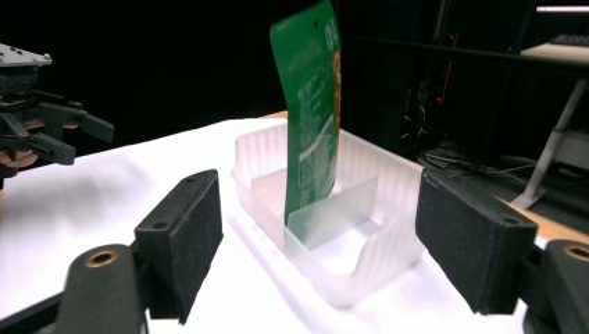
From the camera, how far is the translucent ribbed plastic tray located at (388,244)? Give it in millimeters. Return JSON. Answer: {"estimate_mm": 244}
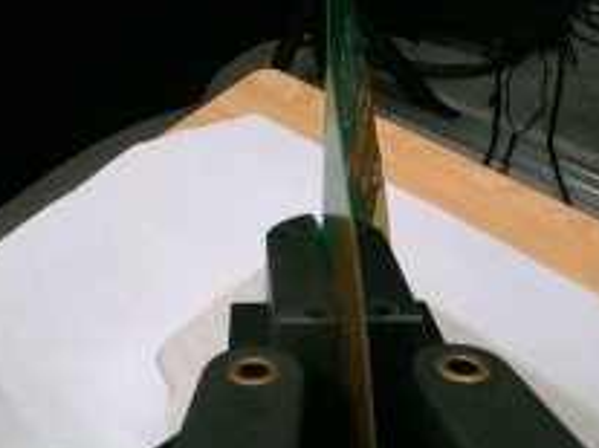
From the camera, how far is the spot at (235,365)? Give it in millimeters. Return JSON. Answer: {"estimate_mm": 70}
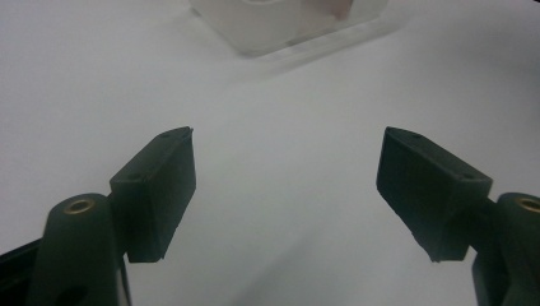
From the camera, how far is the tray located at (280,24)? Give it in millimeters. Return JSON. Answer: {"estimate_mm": 253}
